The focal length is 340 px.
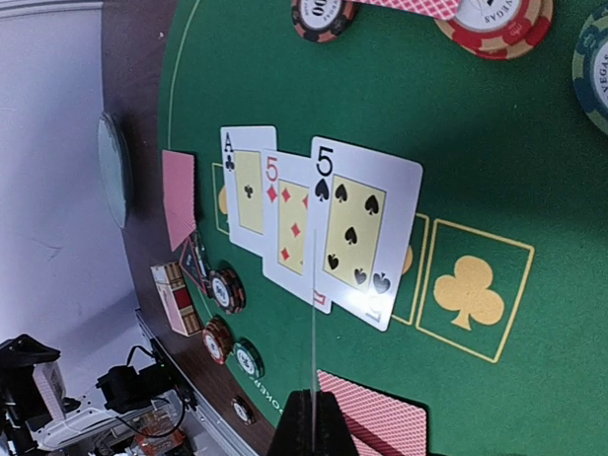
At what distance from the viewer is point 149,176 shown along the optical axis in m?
0.391

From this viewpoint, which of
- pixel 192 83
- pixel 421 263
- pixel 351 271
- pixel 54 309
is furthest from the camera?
pixel 54 309

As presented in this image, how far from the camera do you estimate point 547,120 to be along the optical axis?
0.087 metres

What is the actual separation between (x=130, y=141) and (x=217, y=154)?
0.270 m

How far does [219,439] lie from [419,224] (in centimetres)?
57.0

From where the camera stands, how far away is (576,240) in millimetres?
88

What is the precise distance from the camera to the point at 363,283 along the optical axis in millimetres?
167

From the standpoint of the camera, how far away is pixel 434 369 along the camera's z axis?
14.6cm

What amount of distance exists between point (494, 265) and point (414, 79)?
79mm

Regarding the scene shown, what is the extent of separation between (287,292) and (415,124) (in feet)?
0.453

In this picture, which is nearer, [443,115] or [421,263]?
[443,115]

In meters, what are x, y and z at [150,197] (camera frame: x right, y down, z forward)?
(-0.200, -0.039, 0.405)

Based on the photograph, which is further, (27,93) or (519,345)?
(27,93)

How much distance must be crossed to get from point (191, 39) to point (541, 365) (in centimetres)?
31.0

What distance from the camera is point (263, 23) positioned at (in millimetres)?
171

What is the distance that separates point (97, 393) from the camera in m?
0.492

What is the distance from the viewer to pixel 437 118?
117 millimetres

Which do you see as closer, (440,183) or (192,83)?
(440,183)

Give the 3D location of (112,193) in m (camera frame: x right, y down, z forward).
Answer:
(-0.348, -0.062, 0.537)

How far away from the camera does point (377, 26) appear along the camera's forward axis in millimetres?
122

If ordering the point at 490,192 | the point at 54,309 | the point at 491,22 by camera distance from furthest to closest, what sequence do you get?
the point at 54,309 → the point at 490,192 → the point at 491,22

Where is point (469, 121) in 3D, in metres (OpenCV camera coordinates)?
(0.060, -0.039, 0.108)

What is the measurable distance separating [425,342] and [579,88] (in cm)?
12.5
